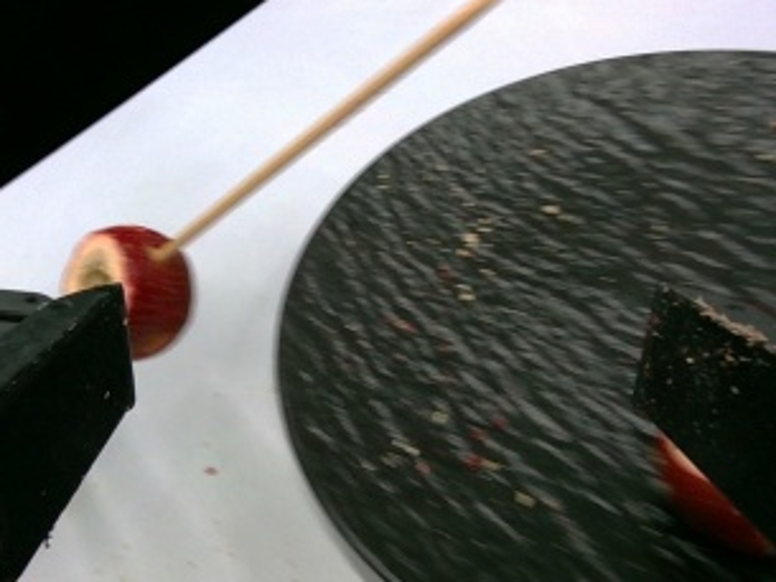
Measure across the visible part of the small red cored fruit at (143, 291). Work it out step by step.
True size ~ 2.9 cm
Edges: (85, 237), (181, 326)
Size in pixels = sqrt((181 - 85)**2 + (326 - 237)**2) = 131 px
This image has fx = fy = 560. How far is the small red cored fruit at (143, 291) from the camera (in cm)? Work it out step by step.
Depth = focal length * true size / size in pixels = 560 * 2.9 / 131 = 12.4 cm
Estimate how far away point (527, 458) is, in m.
0.142
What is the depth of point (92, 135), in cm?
42.4
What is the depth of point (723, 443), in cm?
7.7
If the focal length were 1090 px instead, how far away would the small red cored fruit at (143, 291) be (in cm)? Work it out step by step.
Depth = focal length * true size / size in pixels = 1090 * 2.9 / 131 = 24.1 cm
